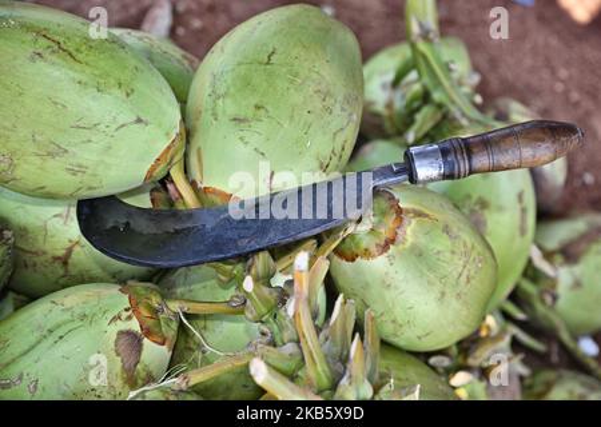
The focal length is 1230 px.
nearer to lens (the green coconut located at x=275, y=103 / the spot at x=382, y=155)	green coconut located at x=275, y=103
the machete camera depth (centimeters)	104.6
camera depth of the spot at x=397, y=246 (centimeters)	108.6
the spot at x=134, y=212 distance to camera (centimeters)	107.6
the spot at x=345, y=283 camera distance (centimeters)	110.6
